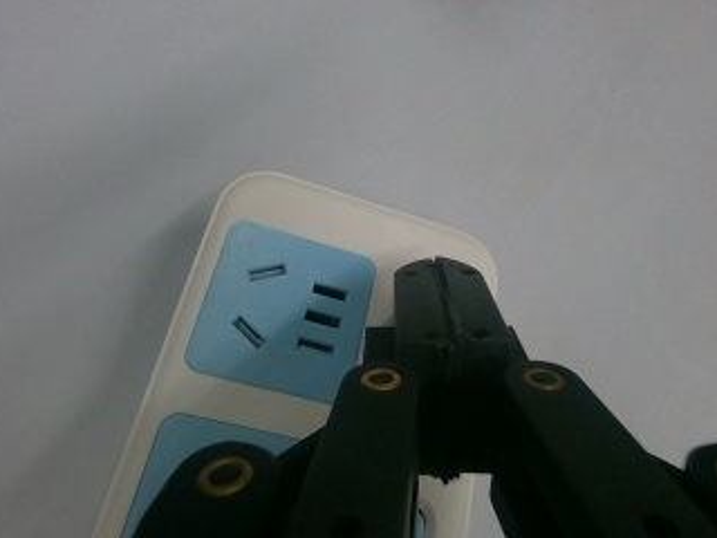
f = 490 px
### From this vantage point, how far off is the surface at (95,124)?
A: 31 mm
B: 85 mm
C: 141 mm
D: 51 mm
C

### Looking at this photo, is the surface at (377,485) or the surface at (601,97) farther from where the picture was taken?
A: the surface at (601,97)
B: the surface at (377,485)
A

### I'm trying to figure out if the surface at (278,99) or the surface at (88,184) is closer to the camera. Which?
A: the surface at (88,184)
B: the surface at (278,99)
A

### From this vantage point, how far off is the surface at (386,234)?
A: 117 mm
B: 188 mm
A

